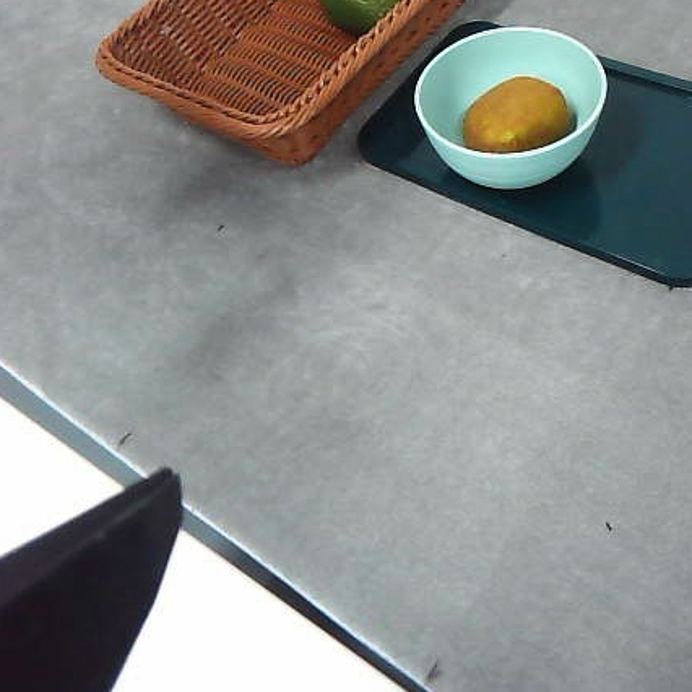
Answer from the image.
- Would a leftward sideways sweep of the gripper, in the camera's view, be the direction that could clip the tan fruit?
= no
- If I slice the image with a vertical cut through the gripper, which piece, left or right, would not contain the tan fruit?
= left
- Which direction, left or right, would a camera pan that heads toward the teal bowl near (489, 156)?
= right
